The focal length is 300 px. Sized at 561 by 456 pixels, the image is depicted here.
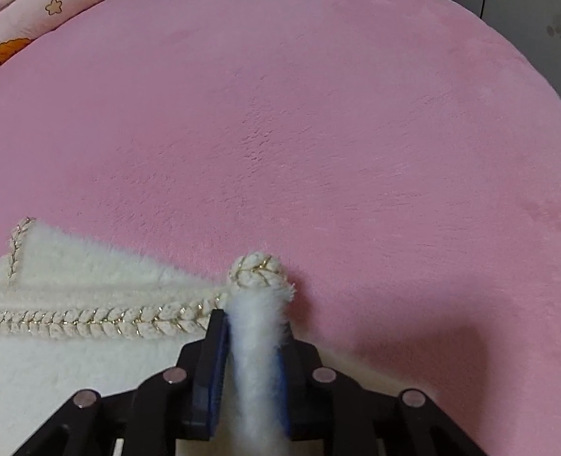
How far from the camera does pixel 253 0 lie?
324 millimetres

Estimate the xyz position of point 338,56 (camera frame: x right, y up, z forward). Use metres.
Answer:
(0.052, 0.144, 0.218)

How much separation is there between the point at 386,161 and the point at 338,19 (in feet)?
0.707

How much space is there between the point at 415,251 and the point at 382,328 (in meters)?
0.039

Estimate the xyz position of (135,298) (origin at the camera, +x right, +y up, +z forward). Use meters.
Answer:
(-0.064, -0.031, 0.118)

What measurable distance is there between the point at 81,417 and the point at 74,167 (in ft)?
0.701

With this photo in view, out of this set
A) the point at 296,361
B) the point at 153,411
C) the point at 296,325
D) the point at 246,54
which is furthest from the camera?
the point at 246,54

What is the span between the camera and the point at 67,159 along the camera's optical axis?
0.675 ft

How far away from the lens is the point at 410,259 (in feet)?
0.415

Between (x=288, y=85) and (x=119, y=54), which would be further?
(x=119, y=54)

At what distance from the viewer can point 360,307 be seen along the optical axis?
0.392ft

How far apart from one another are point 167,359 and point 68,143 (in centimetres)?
23.4

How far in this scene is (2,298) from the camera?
4.87 inches

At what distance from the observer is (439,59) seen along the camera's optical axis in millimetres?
209

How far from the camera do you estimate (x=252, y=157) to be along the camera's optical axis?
169 mm

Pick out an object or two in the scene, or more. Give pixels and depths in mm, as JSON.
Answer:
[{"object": "braided knot", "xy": [257, 269], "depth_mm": 122}, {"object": "pink bed cover", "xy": [321, 110], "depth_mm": 183}]

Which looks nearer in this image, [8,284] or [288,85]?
[8,284]

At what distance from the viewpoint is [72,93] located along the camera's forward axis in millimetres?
276
